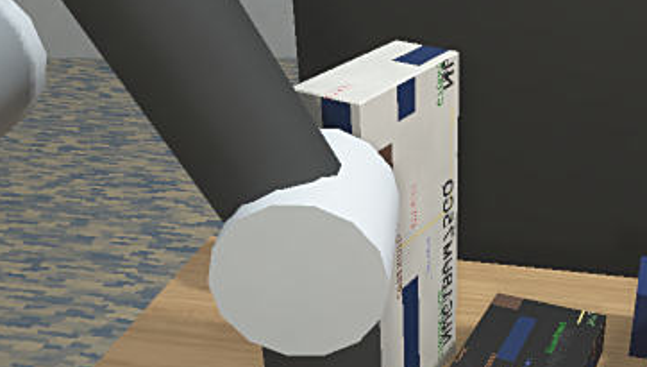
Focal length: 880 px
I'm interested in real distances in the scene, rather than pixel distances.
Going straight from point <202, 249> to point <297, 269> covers 33.6cm.
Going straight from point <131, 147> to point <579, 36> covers 232.8cm.
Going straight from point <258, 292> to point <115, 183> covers 243.4cm.
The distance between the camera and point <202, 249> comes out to 64.9cm.
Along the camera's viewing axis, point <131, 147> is 293.3cm out.
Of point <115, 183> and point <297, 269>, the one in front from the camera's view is point <297, 269>.
